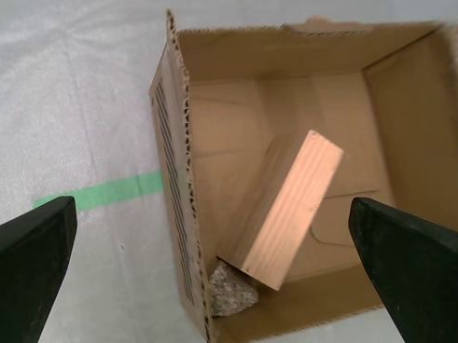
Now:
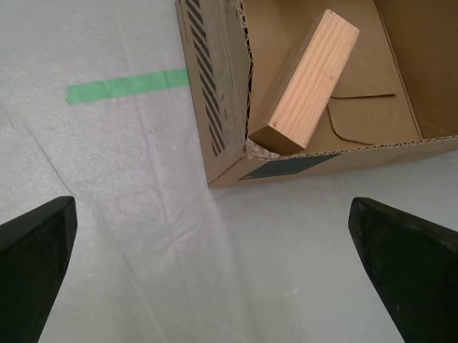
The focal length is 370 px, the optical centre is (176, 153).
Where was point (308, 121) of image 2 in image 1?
[283, 261]
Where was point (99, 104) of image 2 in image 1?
hidden
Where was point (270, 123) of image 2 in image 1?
[243, 268]
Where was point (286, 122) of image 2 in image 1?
[260, 266]
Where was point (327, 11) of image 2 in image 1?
[310, 132]
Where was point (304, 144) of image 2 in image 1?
[279, 286]
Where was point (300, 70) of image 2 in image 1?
[278, 204]
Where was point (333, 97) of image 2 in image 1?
hidden
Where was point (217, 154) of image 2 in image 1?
[188, 298]
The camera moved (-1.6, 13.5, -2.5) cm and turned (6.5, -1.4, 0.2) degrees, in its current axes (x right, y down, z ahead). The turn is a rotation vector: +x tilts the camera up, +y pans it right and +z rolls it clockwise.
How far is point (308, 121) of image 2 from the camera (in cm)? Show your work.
In image 1: (283, 261)
Lens distortion: small
Corrected for the turn = (283, 261) rotated by (-6.5, 1.4, -0.2) degrees = (298, 309)
Parallax in y = 309 − 121 = 188 px
Pixels from centre = 309 − 153 = 156 px
Depth = (focal length × move down − pixels from centre × move ahead) / parallax = (370 × 13.5 − 156 × (-2.5)) / 188 = (4995 − (-390)) / 188 = 5385 / 188 = 28.6 cm
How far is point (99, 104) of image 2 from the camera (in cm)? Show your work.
In image 1: hidden, so can't triangulate
Estimated depth ≈ 32.9 cm
